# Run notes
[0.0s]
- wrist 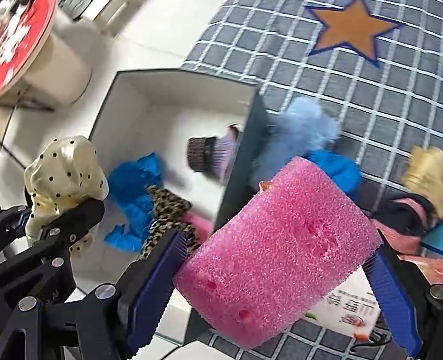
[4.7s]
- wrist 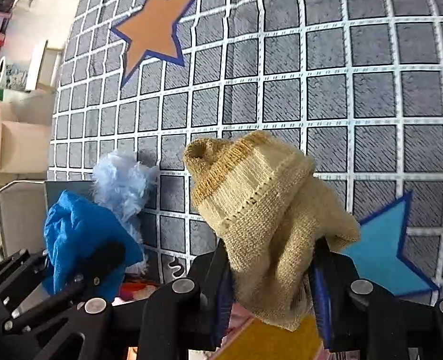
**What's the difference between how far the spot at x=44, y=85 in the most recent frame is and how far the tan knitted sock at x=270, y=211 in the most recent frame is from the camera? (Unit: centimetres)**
126.6

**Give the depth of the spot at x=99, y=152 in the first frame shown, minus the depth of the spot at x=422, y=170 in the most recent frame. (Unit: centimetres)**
18.8

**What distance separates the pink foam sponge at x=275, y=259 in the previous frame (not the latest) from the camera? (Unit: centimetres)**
9.4

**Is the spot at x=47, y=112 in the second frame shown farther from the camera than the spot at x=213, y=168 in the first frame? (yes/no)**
yes

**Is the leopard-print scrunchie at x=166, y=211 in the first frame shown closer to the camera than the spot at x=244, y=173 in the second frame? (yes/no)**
no

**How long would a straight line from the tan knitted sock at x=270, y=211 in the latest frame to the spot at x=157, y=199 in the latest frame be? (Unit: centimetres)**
23.2

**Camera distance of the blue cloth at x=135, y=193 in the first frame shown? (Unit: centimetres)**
39.2

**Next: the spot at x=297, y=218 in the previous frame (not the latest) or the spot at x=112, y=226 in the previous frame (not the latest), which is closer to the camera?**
spot at x=297, y=218 in the previous frame (not the latest)

